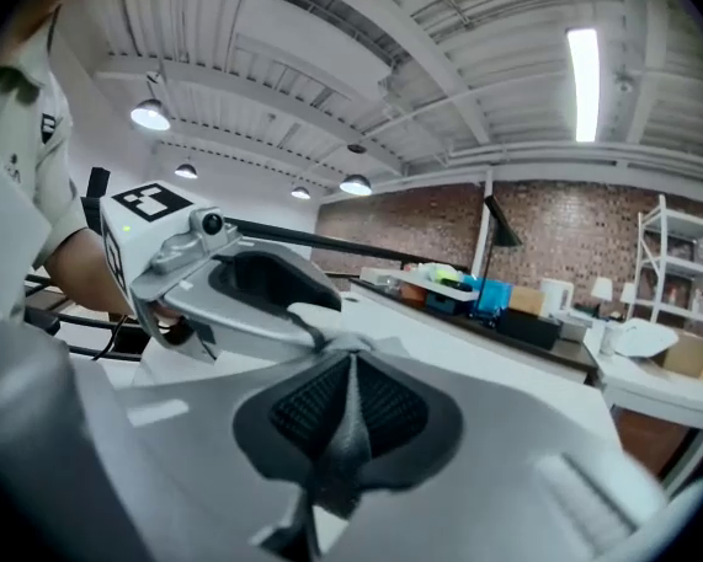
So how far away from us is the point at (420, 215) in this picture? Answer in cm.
~318.7 centimeters

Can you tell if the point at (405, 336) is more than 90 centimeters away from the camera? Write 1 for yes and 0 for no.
0

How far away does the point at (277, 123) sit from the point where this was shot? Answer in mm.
~2553 millimeters

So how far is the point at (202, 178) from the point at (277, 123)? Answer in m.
~2.902 meters

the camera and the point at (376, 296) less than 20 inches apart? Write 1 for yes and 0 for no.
0

